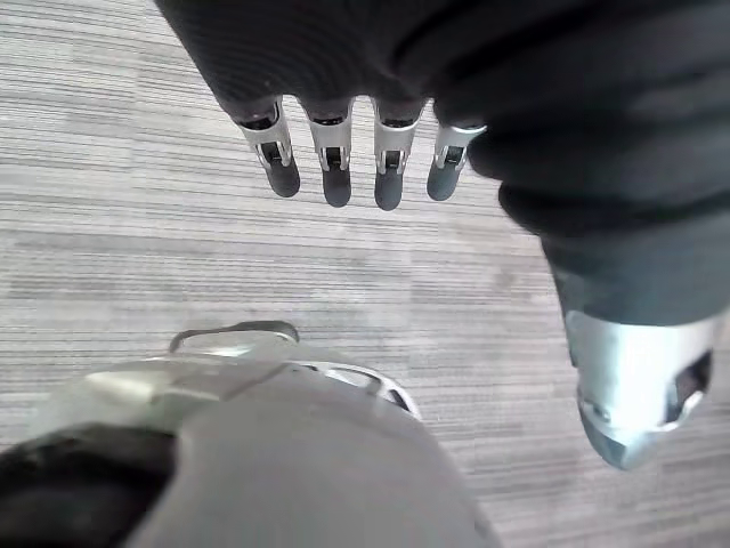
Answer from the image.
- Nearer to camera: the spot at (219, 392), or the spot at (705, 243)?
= spot at (705, 243)
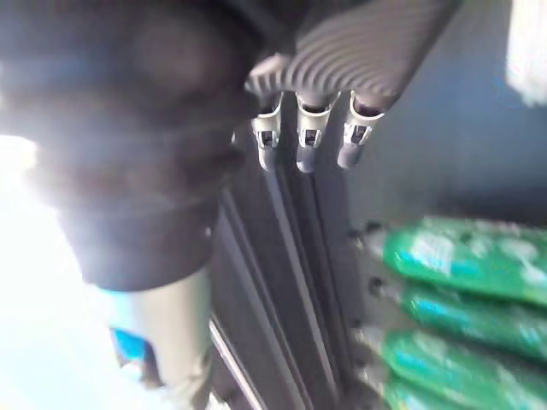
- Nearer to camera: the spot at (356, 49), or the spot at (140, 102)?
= spot at (140, 102)
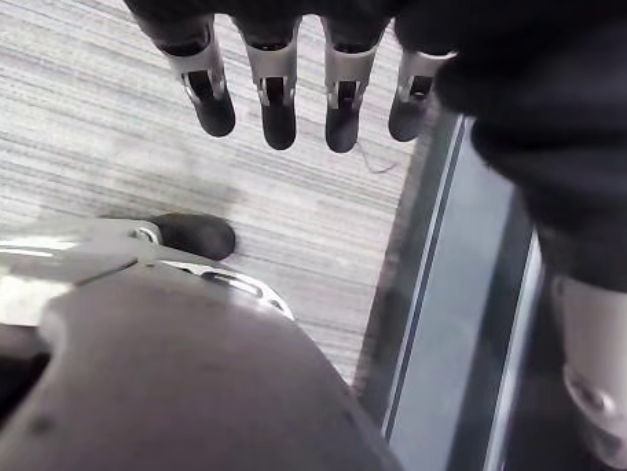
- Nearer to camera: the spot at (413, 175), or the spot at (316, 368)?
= spot at (316, 368)
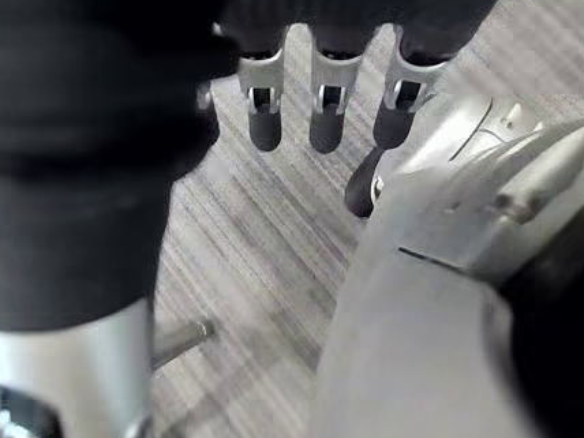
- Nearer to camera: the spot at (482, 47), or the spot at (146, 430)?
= spot at (146, 430)
